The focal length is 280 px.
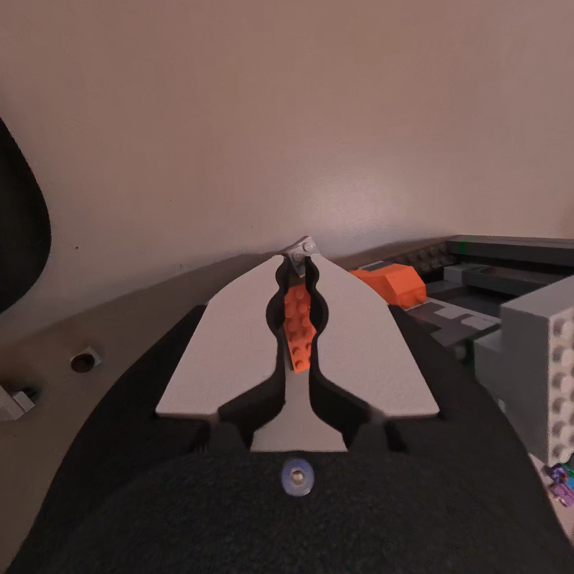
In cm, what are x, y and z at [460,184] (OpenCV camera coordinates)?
(10.9, -6.4, 16.9)

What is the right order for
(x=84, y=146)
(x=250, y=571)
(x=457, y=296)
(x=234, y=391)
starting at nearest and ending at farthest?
(x=250, y=571), (x=234, y=391), (x=84, y=146), (x=457, y=296)

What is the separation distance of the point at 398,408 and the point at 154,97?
142 millimetres

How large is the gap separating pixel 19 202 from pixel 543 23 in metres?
0.29

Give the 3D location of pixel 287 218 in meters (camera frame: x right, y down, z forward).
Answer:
(0.001, -0.035, 0.143)

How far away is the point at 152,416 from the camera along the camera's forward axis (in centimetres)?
6.5

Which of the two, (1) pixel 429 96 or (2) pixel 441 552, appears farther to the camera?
(1) pixel 429 96

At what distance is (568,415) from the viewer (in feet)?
0.27

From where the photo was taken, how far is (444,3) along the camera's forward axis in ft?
0.47

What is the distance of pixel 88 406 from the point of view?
0.14 metres

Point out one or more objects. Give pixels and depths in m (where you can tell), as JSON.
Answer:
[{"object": "orange plate", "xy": [298, 327], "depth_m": 0.153}, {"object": "small grey plate", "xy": [303, 253]}]

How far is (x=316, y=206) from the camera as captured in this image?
14.6 centimetres

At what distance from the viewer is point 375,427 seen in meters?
0.06

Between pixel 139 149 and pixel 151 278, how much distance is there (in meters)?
0.05

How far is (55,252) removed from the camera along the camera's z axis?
11.8 cm

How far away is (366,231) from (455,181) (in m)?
0.07

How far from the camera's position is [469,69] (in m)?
0.15

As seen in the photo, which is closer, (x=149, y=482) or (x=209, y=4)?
(x=149, y=482)
